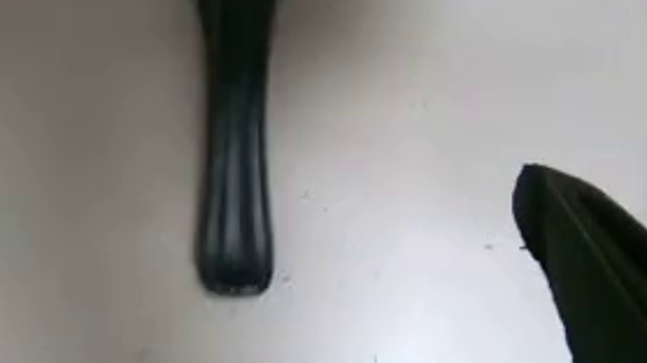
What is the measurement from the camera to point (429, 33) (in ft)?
0.719

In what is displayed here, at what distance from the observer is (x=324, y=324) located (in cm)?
23.0

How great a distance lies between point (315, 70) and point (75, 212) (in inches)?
3.20

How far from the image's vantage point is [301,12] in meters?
0.212

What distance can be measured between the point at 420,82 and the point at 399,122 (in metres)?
0.012

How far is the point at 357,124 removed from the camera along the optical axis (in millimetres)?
221

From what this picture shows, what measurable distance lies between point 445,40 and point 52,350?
5.75 inches

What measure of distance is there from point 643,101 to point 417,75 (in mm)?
61

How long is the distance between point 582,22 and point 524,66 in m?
0.018

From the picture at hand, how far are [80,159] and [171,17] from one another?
49 millimetres

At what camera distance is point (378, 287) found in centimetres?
23.0

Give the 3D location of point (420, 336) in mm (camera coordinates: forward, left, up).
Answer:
(233, -27, -46)

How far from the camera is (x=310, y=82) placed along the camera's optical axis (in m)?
0.217

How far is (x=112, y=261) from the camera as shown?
0.724ft

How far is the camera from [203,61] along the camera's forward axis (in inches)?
8.32

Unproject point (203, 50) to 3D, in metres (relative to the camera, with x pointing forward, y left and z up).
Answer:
(0.211, 0.034, 0.037)

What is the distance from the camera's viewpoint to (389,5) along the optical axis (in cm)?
21.6

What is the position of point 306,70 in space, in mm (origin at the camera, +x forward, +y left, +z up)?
(216, 6, 31)
